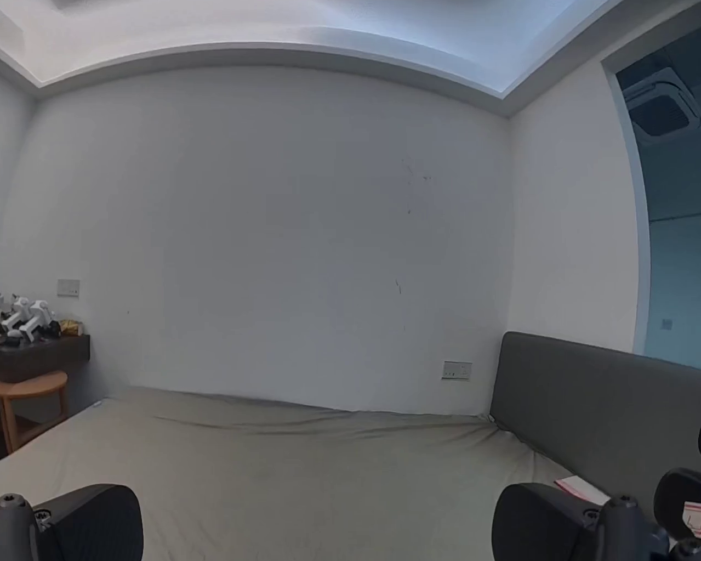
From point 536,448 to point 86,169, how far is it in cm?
275.8

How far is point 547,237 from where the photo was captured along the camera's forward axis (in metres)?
1.404

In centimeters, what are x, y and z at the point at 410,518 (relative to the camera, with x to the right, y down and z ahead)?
(17.6, 60.8, 64.0)

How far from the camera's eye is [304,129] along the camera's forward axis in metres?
1.521

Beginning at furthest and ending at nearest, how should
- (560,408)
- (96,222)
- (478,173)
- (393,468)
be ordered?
(478,173)
(96,222)
(560,408)
(393,468)

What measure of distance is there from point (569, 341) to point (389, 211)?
1.037 m

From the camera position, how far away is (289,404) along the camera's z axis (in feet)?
4.554

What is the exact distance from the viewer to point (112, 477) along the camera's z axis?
549mm

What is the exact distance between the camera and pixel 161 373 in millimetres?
1314

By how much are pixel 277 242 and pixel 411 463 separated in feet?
3.674

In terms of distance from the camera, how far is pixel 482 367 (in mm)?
1591

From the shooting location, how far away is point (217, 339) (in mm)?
1377

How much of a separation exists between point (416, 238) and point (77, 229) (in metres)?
1.855

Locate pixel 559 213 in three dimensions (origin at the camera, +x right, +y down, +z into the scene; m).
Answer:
(1.033, -0.370, 1.323)

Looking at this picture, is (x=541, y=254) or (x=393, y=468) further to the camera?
(x=541, y=254)

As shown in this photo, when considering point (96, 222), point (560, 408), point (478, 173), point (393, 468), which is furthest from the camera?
point (478, 173)

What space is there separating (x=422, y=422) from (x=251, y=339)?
36.44 inches

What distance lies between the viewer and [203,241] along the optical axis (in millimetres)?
1399

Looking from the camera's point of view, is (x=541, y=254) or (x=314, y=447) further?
(x=541, y=254)

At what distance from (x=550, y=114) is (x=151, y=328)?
238.9 centimetres

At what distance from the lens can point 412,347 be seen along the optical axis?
1.532 metres

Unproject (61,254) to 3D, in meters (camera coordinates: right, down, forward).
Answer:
(-1.608, -0.234, 1.248)
